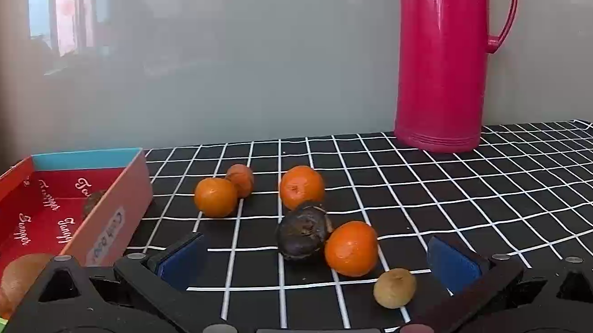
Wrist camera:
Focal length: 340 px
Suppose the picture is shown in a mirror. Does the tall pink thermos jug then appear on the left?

yes

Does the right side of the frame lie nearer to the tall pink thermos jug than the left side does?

yes

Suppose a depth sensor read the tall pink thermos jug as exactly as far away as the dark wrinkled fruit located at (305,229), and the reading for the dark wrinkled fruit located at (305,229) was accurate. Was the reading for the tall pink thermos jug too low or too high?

too low

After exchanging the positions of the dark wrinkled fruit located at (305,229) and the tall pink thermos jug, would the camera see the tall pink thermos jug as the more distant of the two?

no

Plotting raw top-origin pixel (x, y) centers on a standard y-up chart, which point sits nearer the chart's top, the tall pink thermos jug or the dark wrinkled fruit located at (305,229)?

the dark wrinkled fruit

